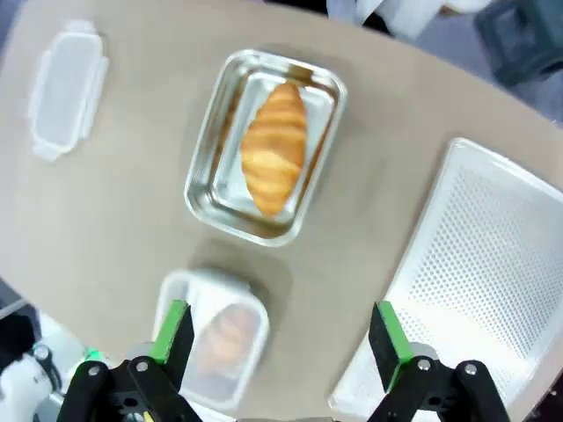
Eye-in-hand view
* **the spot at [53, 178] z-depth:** 42.3 cm
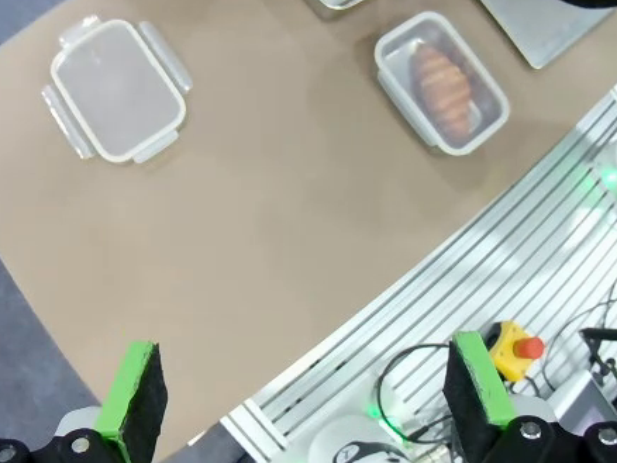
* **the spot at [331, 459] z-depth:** 67.1 cm
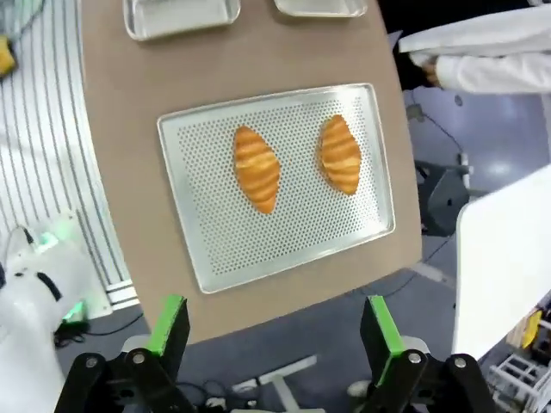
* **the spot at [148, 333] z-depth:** 140.7 cm
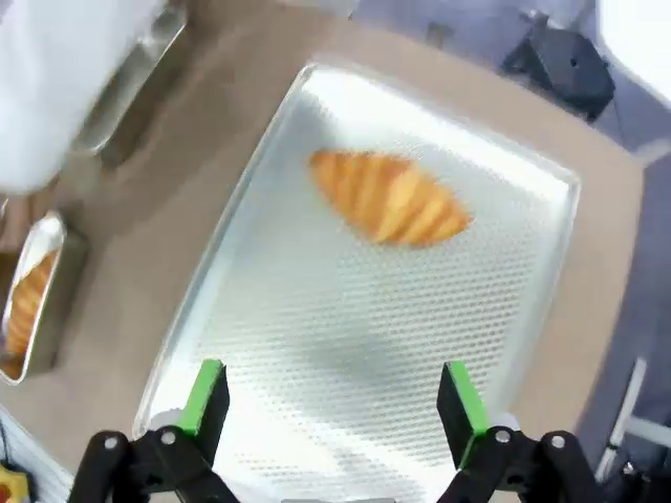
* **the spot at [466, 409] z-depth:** 10.8 cm
